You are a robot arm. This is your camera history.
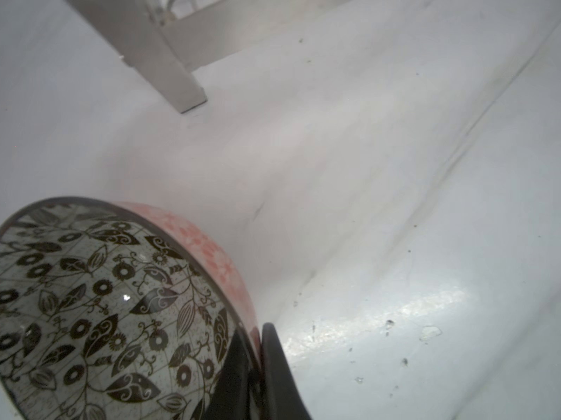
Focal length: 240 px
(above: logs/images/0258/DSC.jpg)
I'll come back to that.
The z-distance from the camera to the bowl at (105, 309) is 0.117 m.
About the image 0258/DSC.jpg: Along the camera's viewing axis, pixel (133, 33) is 0.084 m out.
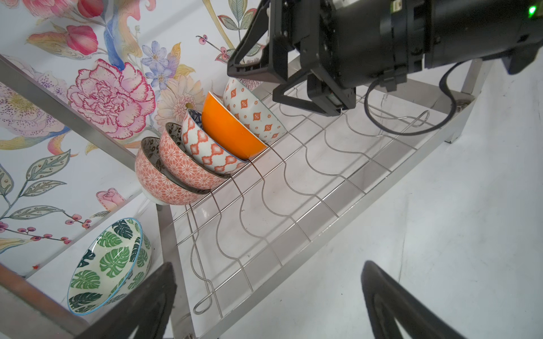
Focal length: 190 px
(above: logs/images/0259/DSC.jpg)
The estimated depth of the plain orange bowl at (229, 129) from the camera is 0.241 m.
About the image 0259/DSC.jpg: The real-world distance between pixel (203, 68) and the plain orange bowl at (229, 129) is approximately 0.257 m.
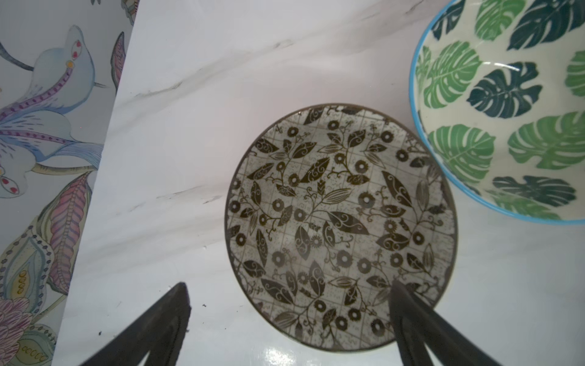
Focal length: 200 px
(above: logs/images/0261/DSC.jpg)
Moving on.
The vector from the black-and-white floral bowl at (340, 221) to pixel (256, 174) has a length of 0.071 m.
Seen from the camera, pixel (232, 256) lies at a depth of 0.113 m.
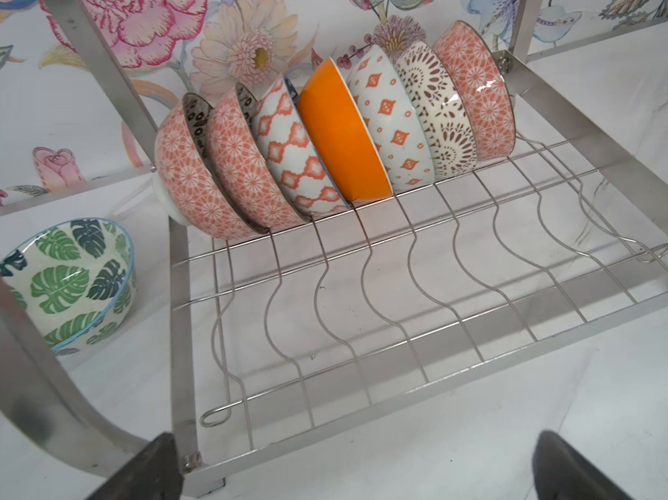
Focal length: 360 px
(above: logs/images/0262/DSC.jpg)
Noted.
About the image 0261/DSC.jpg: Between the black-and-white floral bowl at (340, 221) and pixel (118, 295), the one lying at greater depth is pixel (118, 295).
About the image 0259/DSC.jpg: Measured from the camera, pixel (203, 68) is 0.421 m away.
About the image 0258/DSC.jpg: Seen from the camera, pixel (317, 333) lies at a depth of 0.157 m.
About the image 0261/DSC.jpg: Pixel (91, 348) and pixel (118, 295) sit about 0.048 m from each other.
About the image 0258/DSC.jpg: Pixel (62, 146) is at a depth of 0.149 m.
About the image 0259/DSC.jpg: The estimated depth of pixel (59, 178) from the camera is 0.395 m.
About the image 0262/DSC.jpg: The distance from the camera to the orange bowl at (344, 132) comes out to 0.253 m.
